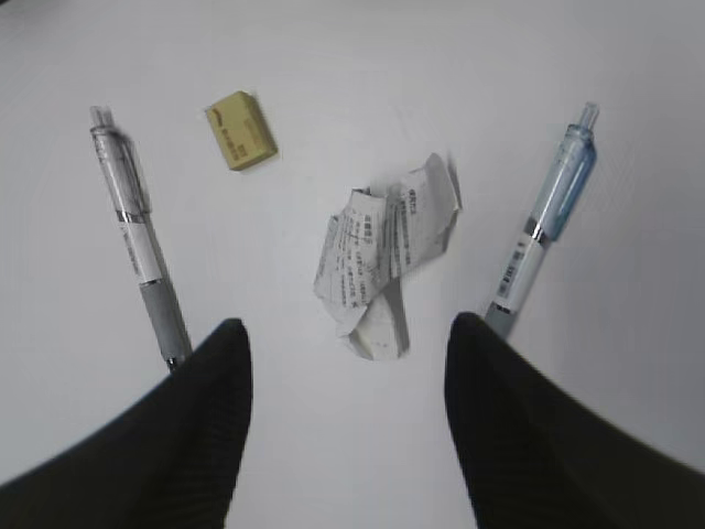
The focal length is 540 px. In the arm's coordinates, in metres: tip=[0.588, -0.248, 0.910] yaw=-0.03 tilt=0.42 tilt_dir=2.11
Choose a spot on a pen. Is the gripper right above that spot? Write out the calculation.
Pen: at (576, 154)
Going straight down, the gripper lands at: (410, 278)
Offset right in the picture ≈ 0.068 m
Offset up in the picture ≈ 0.053 m
Picture right, in the arm's axes = (cos(yaw), sin(yaw)) = (cos(-0.03), sin(-0.03)) = (1.000, -0.030)
Picture up, in the arm's axes = (-sin(yaw), cos(yaw)) = (0.030, 1.000)
Move = offset right * picture right + offset up * picture up = 0.068 * (1.000, -0.030) + 0.053 * (0.030, 1.000) = (0.070, 0.051) m
Target = tip + move = (0.588, -0.248) + (0.070, 0.051) = (0.658, -0.197) m
Length of the move = sqrt(0.070^2 + 0.051^2) = 0.087 m
Lined up (within 0.02 m)? 0.087 >= 0.02, so no
